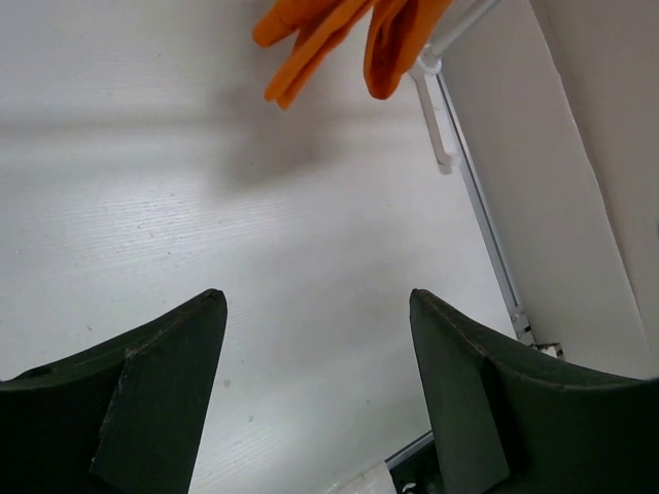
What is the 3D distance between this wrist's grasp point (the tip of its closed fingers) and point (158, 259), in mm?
311

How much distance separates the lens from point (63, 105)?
394 mm

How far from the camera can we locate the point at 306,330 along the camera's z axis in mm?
476

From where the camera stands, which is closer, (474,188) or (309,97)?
(309,97)

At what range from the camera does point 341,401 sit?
480 millimetres

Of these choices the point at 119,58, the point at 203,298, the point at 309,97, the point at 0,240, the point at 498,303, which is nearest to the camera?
the point at 203,298

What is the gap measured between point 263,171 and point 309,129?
9.9cm

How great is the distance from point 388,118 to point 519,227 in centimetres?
30.9

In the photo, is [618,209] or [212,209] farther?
[618,209]

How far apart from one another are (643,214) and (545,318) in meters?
0.226

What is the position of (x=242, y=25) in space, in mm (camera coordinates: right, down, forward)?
(-118, -299, 524)

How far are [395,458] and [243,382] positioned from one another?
0.731 feet

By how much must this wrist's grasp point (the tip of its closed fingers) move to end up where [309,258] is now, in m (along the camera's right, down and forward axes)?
(-0.023, -0.009, 0.350)

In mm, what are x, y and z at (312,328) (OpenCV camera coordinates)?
(-24, 91, 481)

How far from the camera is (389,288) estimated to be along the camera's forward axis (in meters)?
0.553

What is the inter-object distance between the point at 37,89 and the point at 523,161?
68.3cm

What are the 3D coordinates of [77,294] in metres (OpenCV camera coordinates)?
(-0.234, 0.039, 0.367)

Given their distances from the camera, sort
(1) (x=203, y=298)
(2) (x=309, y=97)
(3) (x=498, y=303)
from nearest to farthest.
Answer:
(1) (x=203, y=298) → (2) (x=309, y=97) → (3) (x=498, y=303)

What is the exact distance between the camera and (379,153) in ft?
1.961

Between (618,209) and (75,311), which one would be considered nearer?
(75,311)

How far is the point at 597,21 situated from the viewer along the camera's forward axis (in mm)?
598

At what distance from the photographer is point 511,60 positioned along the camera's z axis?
2.190 feet

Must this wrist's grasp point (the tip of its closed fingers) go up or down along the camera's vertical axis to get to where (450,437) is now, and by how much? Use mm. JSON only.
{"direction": "down", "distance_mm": 30}

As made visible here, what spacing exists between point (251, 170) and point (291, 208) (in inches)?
2.62

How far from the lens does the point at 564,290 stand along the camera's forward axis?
0.681 m

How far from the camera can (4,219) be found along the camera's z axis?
351 millimetres

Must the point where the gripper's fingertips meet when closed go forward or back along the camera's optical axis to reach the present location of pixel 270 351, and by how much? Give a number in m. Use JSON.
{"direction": "forward", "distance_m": 0.299}
